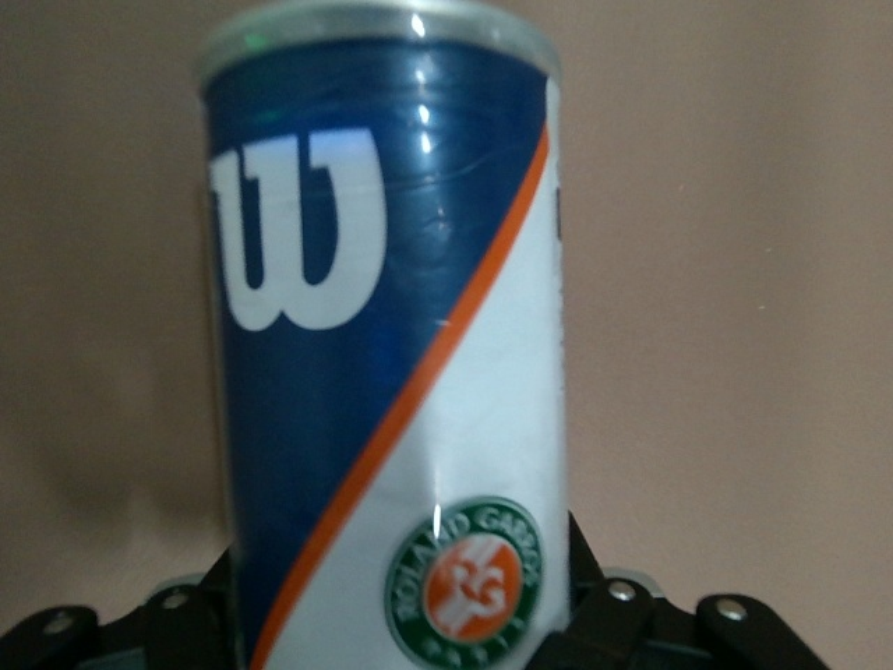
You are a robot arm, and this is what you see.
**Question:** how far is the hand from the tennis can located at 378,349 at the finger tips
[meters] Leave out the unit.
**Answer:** 0.095

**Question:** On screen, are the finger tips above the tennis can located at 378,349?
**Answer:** no

